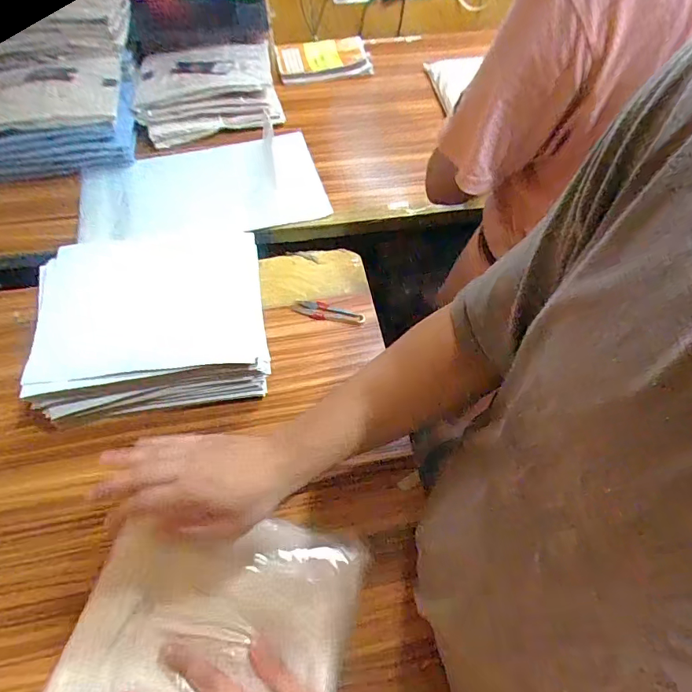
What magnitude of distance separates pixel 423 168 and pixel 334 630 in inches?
28.80

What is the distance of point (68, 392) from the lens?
0.48 meters

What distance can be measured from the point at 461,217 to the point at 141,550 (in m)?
0.67

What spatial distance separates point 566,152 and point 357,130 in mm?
536

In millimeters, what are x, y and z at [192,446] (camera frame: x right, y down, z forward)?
(-146, 95, 426)

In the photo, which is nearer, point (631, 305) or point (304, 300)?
point (631, 305)

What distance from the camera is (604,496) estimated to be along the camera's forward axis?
0.648ft

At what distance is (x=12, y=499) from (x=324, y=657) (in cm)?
37.8

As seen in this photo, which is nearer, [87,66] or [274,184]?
[87,66]

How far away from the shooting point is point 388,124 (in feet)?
2.95

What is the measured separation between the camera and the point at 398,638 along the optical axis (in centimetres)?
43.8

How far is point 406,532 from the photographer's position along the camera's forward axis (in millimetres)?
483

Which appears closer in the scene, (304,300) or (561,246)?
(561,246)

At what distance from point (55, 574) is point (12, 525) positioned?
0.252ft

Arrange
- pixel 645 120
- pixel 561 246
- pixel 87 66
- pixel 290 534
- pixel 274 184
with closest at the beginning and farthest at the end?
pixel 645 120
pixel 561 246
pixel 290 534
pixel 87 66
pixel 274 184

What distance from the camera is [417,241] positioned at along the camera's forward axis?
0.79 meters

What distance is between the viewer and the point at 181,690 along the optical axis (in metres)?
0.39

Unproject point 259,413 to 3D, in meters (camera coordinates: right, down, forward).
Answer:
(-0.107, 0.084, 0.559)

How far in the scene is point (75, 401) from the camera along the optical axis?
498 millimetres

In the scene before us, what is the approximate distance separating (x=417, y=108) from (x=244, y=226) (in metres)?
0.44

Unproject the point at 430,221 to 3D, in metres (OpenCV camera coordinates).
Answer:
(0.146, -0.216, 0.778)

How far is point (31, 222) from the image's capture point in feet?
2.28

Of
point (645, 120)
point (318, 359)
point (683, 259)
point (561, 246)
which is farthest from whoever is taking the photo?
point (318, 359)
